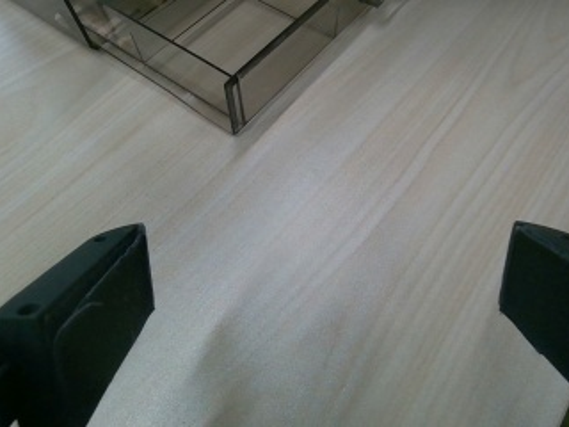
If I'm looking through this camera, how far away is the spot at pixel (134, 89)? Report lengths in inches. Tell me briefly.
The spot at pixel (134, 89) is at a depth of 7.4 in.
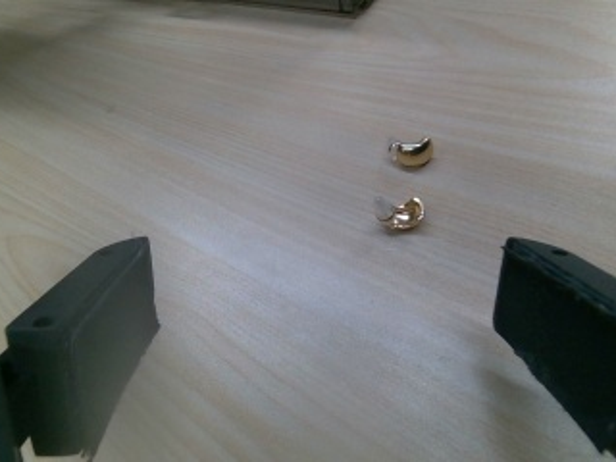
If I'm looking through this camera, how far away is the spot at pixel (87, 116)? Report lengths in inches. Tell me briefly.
The spot at pixel (87, 116) is at a depth of 8.5 in.
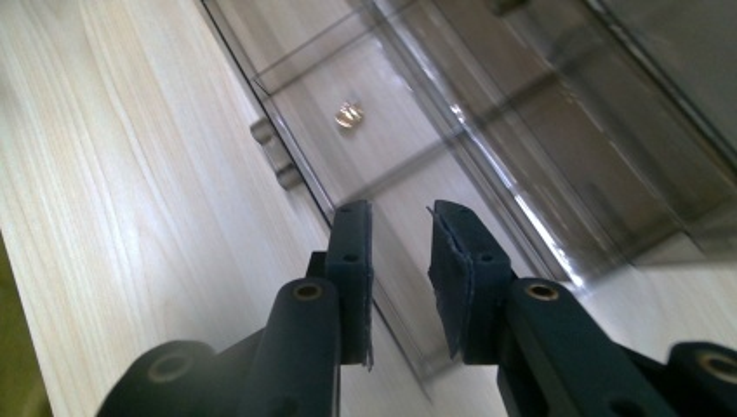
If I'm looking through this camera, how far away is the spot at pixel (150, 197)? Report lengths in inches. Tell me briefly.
The spot at pixel (150, 197) is at a depth of 7.4 in.
